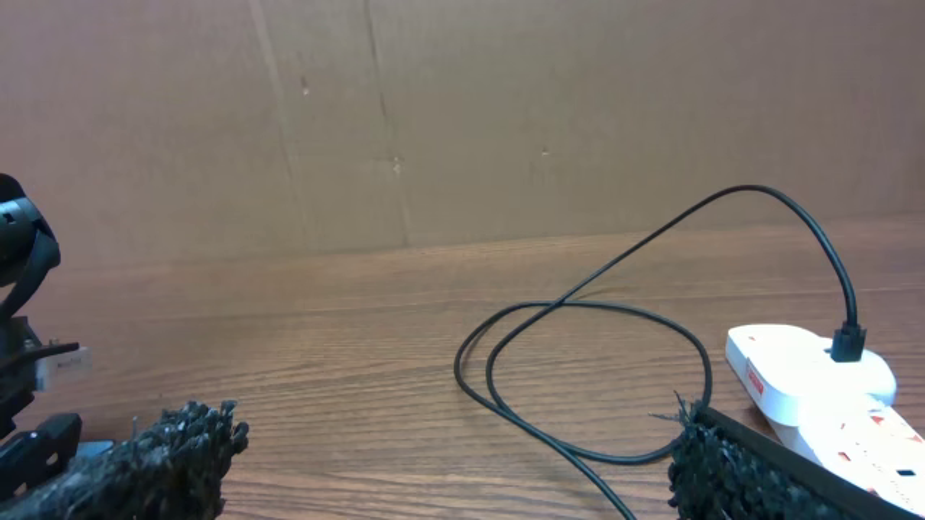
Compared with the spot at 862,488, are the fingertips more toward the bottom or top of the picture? The fingertips are closer to the top edge than the spot at 862,488.
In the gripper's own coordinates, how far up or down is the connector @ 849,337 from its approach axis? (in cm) The gripper should go 9.1 centimeters down.
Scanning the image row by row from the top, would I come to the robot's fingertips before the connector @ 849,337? No.
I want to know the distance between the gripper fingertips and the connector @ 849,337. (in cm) Close to 30.5 centimeters.
